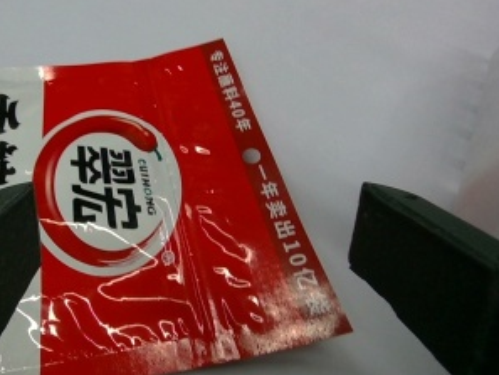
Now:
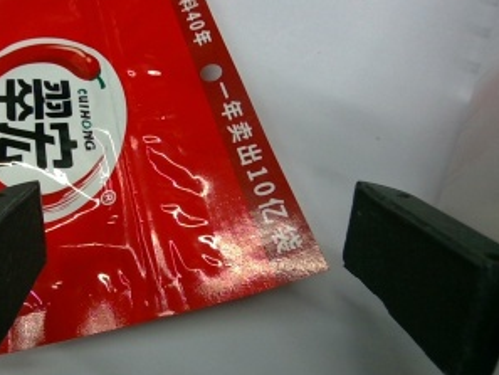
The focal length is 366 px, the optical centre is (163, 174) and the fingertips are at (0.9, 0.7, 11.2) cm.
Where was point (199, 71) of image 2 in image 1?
[241, 153]
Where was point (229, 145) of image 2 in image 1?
[267, 220]
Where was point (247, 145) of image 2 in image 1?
[283, 221]
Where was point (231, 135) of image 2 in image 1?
[269, 211]
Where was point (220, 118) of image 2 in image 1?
[260, 196]
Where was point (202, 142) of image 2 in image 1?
[245, 215]
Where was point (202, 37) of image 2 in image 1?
[243, 124]
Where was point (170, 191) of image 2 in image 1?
[220, 256]
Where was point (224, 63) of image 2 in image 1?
[262, 148]
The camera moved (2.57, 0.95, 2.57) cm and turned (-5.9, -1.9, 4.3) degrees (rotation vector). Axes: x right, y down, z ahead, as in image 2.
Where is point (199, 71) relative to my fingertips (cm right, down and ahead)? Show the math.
In image 1: (241, 153)
Lens distortion: small
With the camera's turn undone = (241, 153) rotated by (5.9, 1.9, -4.3) degrees = (252, 108)
Disparity in x = 252 − 199 = 53 px
Pixels from centre = 252 − 163 = 89 px
Depth = (focal length × move right − pixels from centre × move ahead) / disparity = (366 × 2.57 − 89 × 2.57) / 53 = (940.62 − 228.73) / 53 = 711.89 / 53 = 13.4 cm
Right of the camera = (x − centre x) × depth / focal length = (199 − 163) × 13.4 / 366 = 1.3 cm
Down from the camera = (y − centre y) × depth / focal length = (71 − 174) × 13.4 / 366 = -3.8 cm
Offset = (right, down, depth) − fingertips = (1.3, -3.8, 13.4) − (0.9, 0.7, 11.2) = (0.4, -4.5, 2.2) cm
Would closing now pinch that exact spot? no
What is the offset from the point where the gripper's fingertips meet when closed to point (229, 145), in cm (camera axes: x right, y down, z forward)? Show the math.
In image 1: (267, 220)
Lens distortion: small
With the camera's turn undone = (267, 220) rotated by (5.9, 1.9, -4.3) degrees = (281, 174)
Disparity in x = 281 − 229 = 52 px
Pixels from centre = 281 − 163 = 118 px
Depth = (focal length × move right − pixels from centre × move ahead) / disparity = (366 × 2.57 − 118 × 2.57) / 52 = (940.62 − 303.26) / 52 = 637.36 / 52 = 12.3 cm
Right of the camera = (x − centre x) × depth / focal length = (229 − 163) × 12.3 / 366 = 2.2 cm
Down from the camera = (y − centre y) × depth / focal length = (145 − 174) × 12.3 / 366 = -1.0 cm
Offset = (right, down, depth) − fingertips = (2.2, -1.0, 12.3) − (0.9, 0.7, 11.2) = (1.3, -1.7, 1.1) cm
Would closing now pinch that exact spot? no
